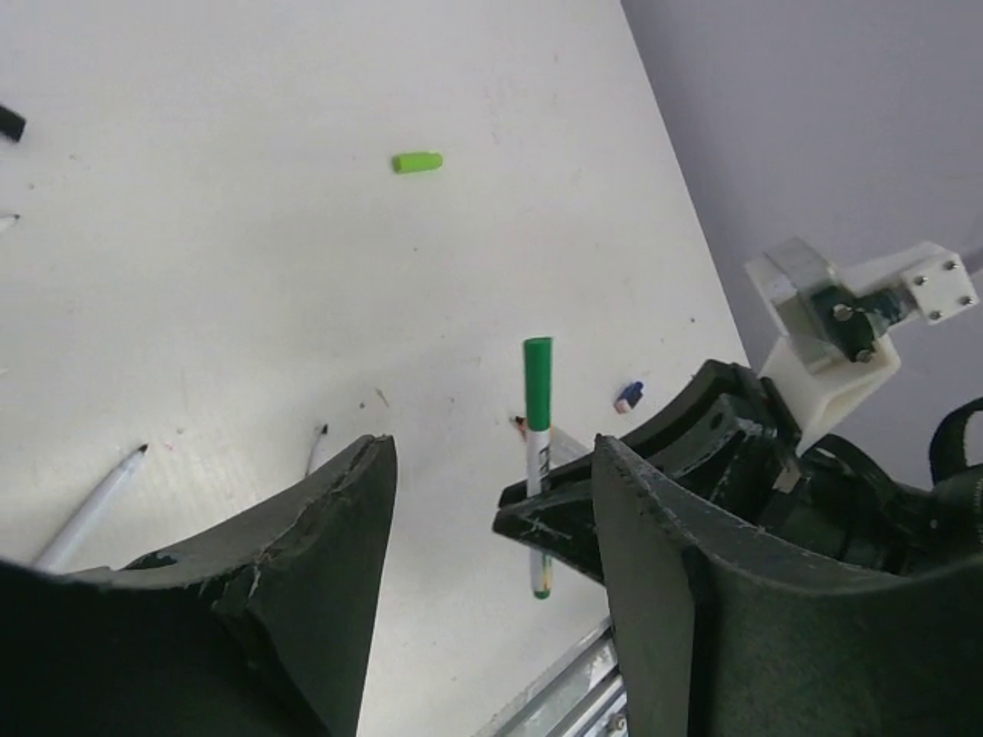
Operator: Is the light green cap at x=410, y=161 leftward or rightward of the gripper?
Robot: left
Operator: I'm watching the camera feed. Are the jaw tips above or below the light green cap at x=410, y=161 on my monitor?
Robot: below
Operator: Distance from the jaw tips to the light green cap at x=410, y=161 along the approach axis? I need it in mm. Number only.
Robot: 330
